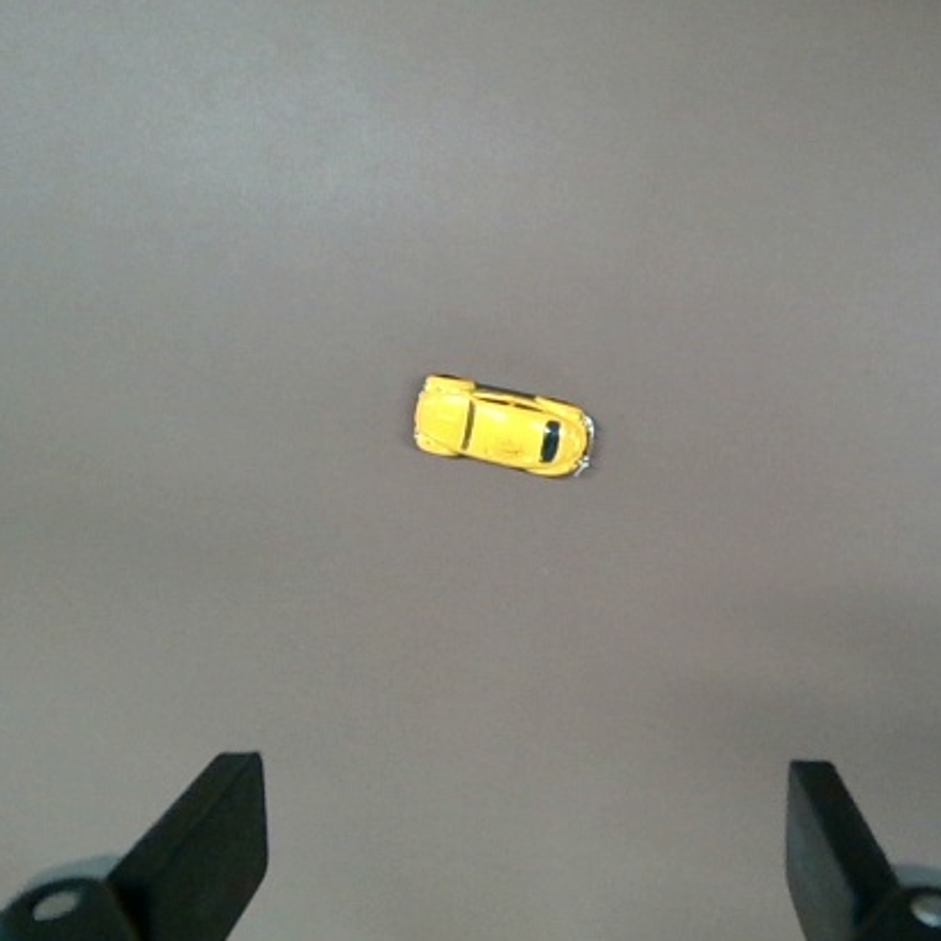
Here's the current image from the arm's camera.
What distance separates the yellow beetle car from the camera? A rough figure will do. Answer: About 21 inches from the camera.
